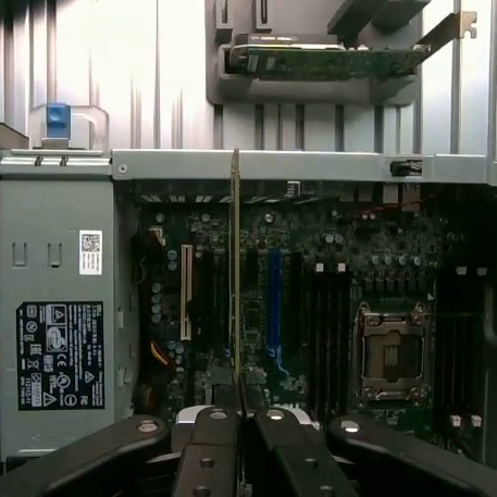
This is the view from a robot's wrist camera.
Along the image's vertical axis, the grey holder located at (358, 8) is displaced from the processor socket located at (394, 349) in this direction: up.
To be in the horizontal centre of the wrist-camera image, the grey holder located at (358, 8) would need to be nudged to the left.
